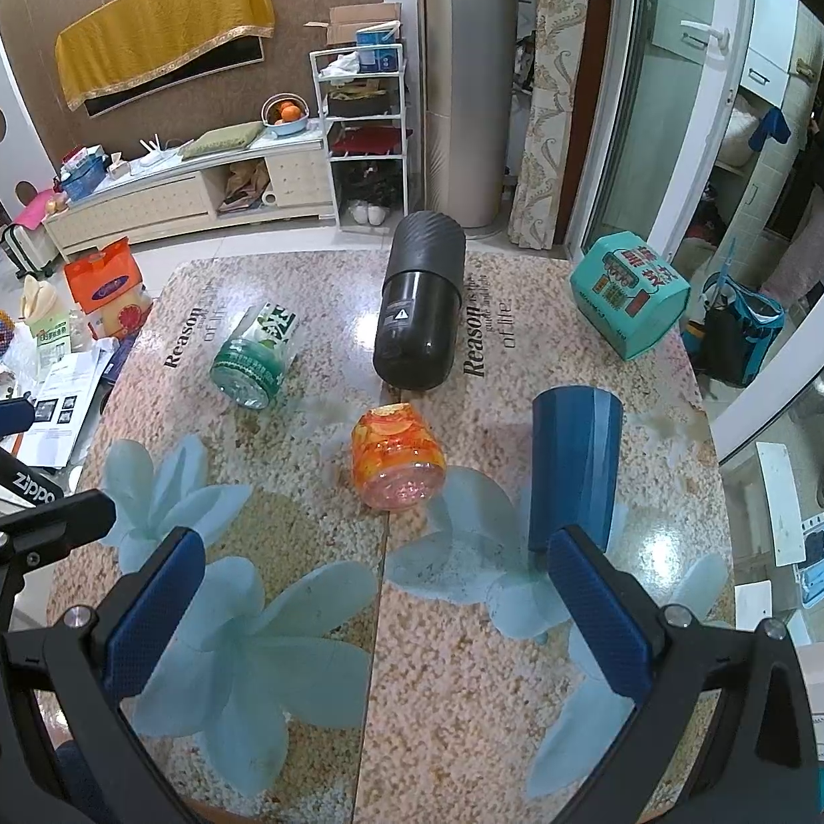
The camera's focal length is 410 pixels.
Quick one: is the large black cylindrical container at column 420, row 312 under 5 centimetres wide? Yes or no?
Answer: no
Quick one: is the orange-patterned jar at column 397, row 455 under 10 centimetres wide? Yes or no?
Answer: yes
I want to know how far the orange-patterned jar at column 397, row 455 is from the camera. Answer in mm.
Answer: 263 millimetres
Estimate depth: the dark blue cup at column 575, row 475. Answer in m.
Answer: 0.249 metres
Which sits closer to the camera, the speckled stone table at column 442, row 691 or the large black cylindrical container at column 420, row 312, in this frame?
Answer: the speckled stone table
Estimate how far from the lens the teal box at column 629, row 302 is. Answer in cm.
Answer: 30.7 centimetres
